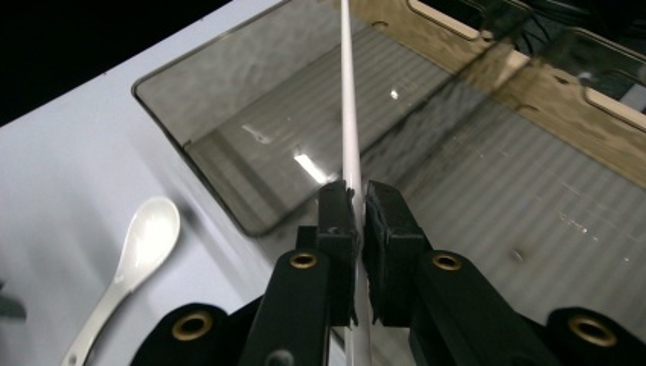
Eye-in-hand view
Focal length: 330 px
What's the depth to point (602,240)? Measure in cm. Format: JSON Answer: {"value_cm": 22.8}
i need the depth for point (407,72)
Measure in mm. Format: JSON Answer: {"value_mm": 322}
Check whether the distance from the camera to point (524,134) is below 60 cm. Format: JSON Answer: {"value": true}
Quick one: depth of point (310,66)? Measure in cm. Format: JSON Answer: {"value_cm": 33.7}
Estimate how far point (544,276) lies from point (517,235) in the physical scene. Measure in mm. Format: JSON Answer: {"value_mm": 31}
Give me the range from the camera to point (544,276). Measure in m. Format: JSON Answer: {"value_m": 0.219}
